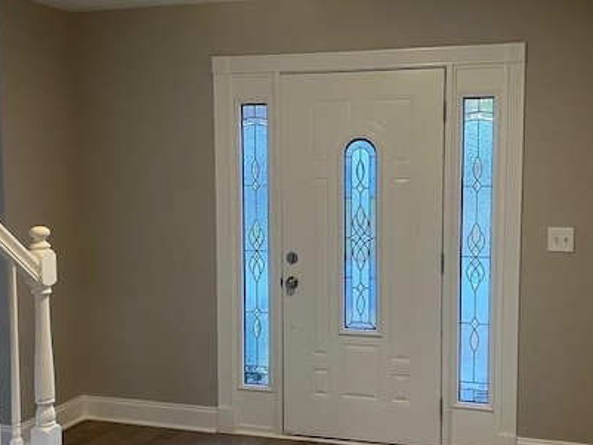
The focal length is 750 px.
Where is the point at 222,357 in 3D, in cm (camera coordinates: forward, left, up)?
(425, 42, -76)

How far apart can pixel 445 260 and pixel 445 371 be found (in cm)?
58

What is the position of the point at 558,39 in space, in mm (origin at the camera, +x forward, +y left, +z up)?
(3522, -1243, 870)

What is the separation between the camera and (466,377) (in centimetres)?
381

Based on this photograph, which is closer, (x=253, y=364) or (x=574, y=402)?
(x=574, y=402)

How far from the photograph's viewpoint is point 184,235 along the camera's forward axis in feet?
14.1

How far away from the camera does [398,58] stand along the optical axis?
3.78 meters

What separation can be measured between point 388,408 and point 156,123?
2.04m

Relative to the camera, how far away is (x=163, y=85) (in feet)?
14.0

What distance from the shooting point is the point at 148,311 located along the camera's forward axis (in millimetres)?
4420

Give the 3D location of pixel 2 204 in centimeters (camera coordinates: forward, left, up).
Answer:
(396, 150, 9)

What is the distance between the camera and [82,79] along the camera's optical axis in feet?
14.6

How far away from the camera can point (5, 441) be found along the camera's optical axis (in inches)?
160

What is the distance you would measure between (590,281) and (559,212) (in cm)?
37

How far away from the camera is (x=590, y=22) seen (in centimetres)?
347

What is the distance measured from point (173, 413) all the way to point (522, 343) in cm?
205

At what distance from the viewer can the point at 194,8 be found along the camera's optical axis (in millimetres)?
4169

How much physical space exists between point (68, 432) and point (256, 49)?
240 cm

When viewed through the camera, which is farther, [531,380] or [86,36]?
[86,36]

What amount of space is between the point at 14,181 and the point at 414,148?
2.08m
